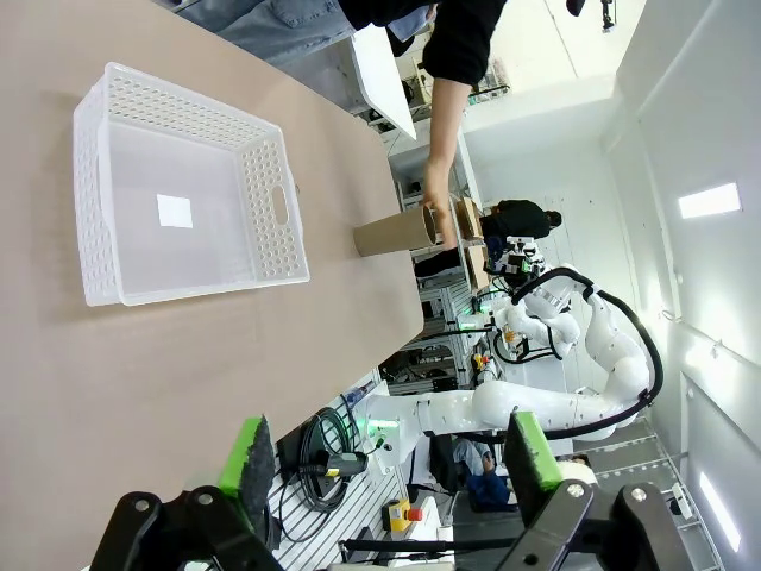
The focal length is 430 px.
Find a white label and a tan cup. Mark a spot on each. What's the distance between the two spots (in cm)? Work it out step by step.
White label: at (175, 213), depth ≈ 43.3 cm
Tan cup: at (406, 231), depth ≈ 84.1 cm
Gap across the image ≈ 27.9 cm
Depth gap = 84.1 - 43.3 = 40.8 cm
Total distance = √(gap across the image² + depth gap²) = √(27.9² + 40.8²) = 49.4 cm
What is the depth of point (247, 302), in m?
0.527
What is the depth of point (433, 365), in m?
2.661
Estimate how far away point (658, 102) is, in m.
2.832
